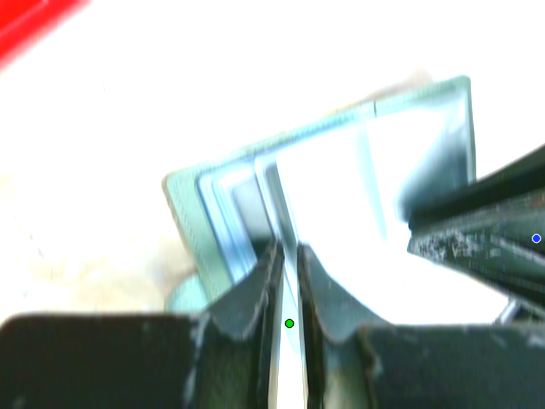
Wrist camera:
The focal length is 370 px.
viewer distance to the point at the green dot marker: 17 cm
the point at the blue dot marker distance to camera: 14 cm
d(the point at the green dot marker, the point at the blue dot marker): 11 cm
